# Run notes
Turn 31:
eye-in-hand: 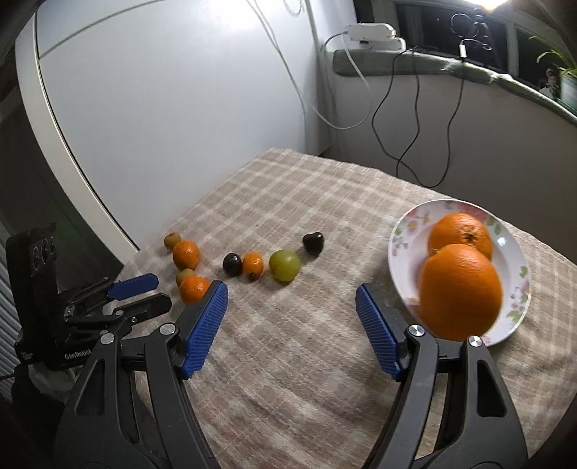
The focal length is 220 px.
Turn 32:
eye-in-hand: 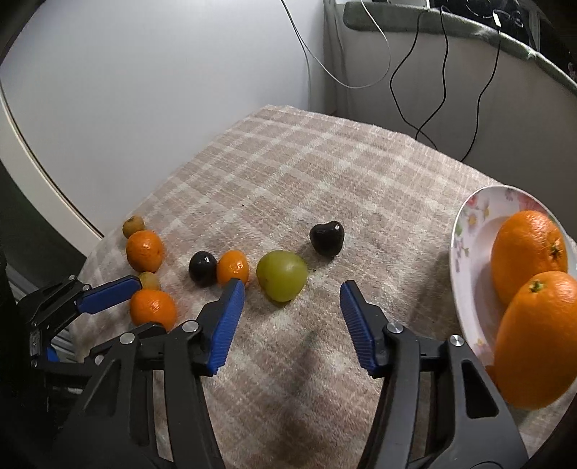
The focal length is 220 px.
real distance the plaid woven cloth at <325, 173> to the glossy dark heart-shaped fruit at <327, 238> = 8.9 cm
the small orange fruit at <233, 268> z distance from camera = 14.9 cm
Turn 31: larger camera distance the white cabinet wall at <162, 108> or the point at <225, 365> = the white cabinet wall at <162, 108>
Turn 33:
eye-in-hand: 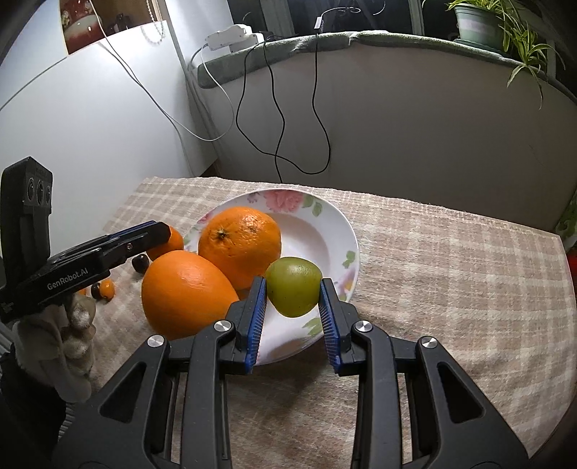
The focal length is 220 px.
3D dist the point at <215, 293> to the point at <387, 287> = 13.8 cm
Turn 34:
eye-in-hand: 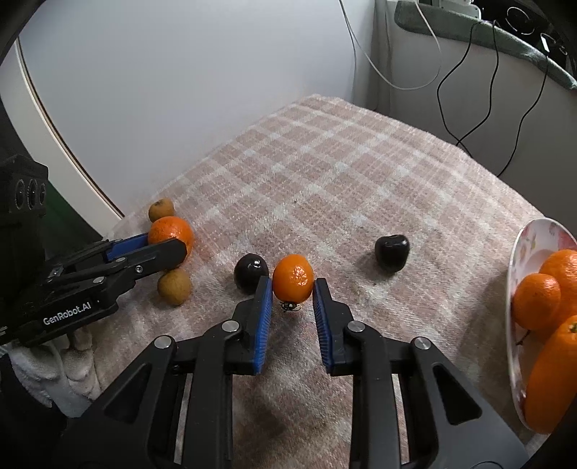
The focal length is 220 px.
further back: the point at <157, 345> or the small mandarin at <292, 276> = the small mandarin at <292, 276>
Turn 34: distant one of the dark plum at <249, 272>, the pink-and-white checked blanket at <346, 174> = the pink-and-white checked blanket
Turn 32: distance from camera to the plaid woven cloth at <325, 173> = 21.5 cm
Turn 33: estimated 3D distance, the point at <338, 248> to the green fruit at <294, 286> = 8.3 cm
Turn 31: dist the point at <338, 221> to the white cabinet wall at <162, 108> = 33.2 cm
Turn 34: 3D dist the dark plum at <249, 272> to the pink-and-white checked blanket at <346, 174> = 12.6 cm
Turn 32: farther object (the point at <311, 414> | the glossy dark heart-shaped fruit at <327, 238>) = the glossy dark heart-shaped fruit at <327, 238>
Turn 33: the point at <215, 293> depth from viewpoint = 12.0 cm
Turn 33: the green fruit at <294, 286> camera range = 11.1 cm
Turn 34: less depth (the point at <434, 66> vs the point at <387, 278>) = the point at <387, 278>
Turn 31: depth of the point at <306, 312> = 20.3 cm
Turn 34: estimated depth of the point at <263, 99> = 29.8 cm
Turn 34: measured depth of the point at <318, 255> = 15.7 cm
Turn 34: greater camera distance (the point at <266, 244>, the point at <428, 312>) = the point at <266, 244>
